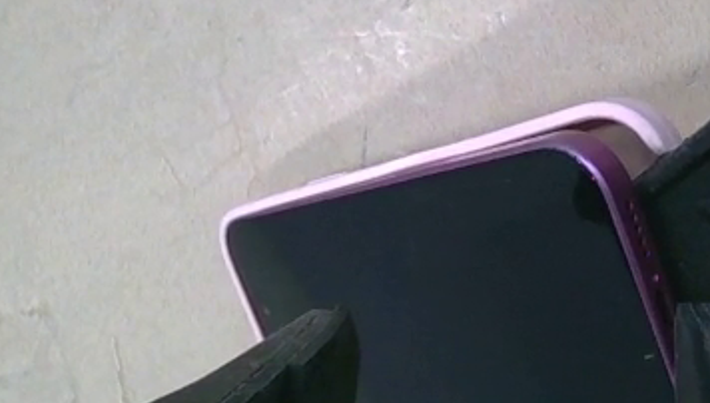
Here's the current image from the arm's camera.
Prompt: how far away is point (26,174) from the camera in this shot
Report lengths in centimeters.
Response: Roughly 31.8 centimeters.

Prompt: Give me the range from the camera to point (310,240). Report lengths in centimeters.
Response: Roughly 21.4 centimeters.

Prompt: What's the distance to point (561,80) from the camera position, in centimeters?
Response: Roughly 22.8 centimeters.

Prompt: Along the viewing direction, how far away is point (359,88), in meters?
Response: Roughly 0.257 meters.

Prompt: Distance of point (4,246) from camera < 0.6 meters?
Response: Yes.

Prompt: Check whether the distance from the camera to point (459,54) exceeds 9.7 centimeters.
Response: Yes.

